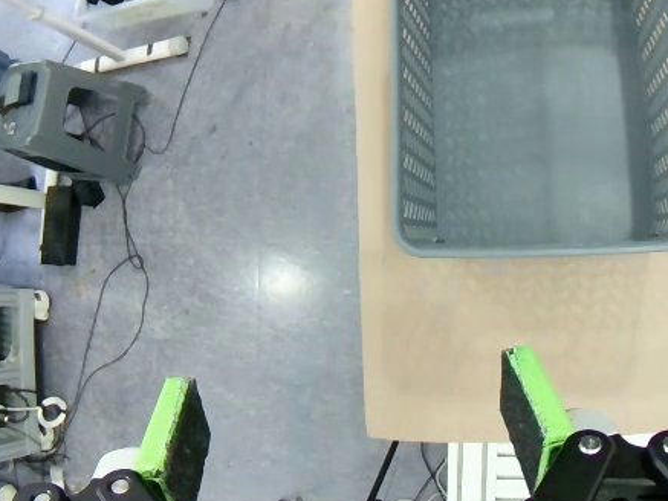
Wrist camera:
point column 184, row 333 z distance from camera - 5.4 ft
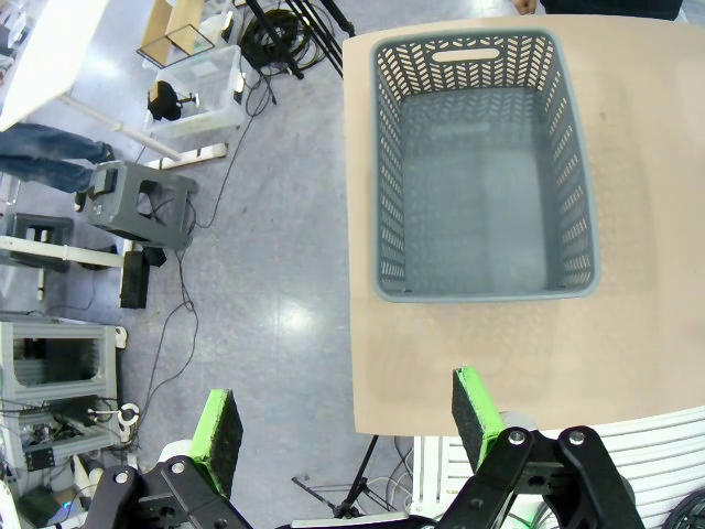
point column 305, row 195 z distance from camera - 5.1 ft
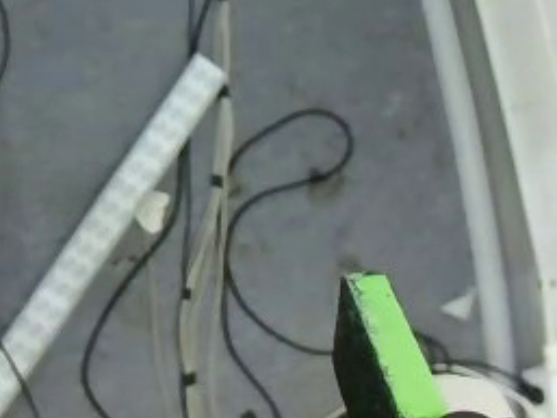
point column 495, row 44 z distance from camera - 4.5 ft
